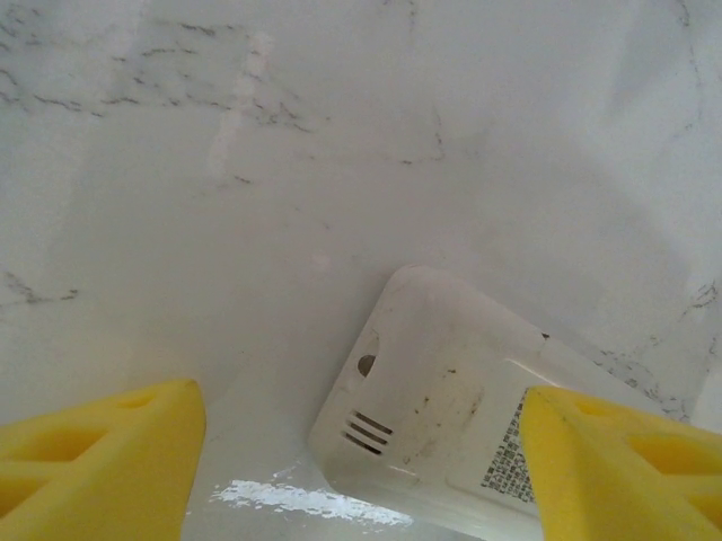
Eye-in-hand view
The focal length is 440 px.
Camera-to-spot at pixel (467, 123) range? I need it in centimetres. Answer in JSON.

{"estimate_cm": 11.3}

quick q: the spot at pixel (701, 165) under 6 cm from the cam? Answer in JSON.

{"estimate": false}

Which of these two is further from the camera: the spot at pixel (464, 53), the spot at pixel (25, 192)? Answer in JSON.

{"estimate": "spot at pixel (464, 53)"}

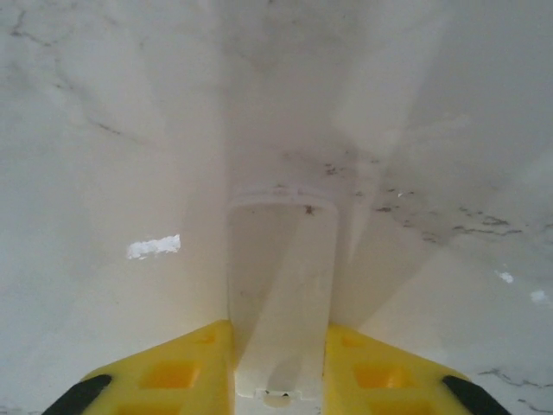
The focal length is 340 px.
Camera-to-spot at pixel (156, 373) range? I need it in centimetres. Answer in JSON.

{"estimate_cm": 7.0}

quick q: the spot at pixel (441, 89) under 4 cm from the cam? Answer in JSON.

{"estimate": false}

